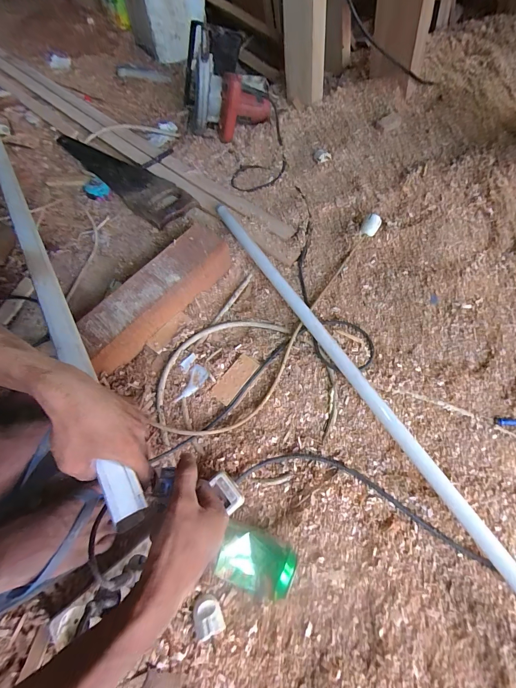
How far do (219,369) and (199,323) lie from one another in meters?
0.119

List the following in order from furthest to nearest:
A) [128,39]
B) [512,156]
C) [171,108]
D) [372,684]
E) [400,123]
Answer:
1. [128,39]
2. [171,108]
3. [400,123]
4. [512,156]
5. [372,684]

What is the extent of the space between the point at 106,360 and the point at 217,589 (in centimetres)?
39.6

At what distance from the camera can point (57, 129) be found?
1049mm

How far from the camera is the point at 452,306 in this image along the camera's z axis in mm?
555

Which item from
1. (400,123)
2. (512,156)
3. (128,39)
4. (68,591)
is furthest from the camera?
(128,39)

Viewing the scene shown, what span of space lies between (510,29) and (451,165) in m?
0.969

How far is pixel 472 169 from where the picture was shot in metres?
0.674

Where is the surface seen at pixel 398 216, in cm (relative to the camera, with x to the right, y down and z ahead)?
(30.8, -28.0, 66.0)

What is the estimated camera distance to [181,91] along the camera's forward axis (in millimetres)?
1165

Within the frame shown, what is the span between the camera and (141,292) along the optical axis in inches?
22.32

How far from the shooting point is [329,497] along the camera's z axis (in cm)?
45.9

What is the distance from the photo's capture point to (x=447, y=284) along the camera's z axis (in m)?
0.571

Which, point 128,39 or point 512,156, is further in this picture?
point 128,39

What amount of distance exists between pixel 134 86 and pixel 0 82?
0.600 m

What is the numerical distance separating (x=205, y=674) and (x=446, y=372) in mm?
550

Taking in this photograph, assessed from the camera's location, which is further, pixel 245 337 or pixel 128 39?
pixel 128 39

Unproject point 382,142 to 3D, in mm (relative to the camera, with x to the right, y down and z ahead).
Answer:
(321, -518, 777)

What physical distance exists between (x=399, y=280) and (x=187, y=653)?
0.665 m

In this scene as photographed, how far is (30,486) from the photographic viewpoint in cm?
48.3

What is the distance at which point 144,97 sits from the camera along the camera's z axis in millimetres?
1152

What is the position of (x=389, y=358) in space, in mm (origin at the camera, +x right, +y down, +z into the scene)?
(230, 25, 527)

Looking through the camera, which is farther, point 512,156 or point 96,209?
point 96,209
